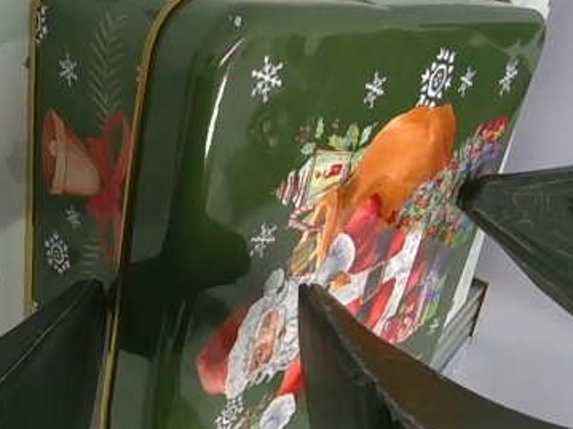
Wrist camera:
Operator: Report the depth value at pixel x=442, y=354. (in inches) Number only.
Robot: 25.9
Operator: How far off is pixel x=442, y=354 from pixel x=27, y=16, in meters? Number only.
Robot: 0.594
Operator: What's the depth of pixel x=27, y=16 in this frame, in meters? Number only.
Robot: 0.138
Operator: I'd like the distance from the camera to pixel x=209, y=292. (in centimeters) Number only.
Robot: 13.5
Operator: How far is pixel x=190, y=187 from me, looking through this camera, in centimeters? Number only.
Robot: 11.9
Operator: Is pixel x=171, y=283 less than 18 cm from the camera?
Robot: yes
